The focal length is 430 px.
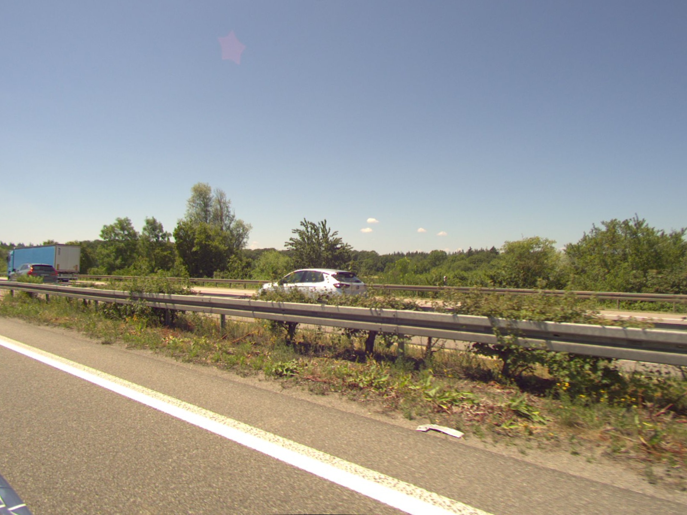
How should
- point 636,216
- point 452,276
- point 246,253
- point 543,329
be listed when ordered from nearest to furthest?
point 543,329 → point 636,216 → point 452,276 → point 246,253

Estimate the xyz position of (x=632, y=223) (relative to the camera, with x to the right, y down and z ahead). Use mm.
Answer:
(15648, -1815, 24086)

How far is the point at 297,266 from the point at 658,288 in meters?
30.8

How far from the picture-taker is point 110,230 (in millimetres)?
64040

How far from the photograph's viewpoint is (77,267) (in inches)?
1721

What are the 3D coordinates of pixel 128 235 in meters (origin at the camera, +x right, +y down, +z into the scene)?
(-33.92, -3.30, 65.82)

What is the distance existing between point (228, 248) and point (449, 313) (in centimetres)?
4558

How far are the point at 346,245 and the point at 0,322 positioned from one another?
1453 inches

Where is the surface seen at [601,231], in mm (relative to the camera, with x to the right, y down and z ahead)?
(15327, -1526, 26378)

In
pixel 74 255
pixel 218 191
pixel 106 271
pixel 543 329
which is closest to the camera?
pixel 543 329

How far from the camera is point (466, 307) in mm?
5522

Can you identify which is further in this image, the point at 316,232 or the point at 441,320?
the point at 316,232

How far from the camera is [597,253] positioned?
2638cm

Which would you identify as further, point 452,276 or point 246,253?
point 246,253

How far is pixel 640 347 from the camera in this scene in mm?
4108

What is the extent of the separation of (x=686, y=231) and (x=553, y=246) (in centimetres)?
628

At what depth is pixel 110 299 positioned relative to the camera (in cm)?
1042

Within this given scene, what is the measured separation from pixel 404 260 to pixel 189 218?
3010 cm

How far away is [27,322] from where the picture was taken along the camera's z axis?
1090 centimetres

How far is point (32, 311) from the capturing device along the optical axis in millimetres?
12761

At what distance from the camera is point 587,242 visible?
2705cm

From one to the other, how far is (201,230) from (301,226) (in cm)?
1144

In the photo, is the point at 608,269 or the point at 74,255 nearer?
the point at 608,269
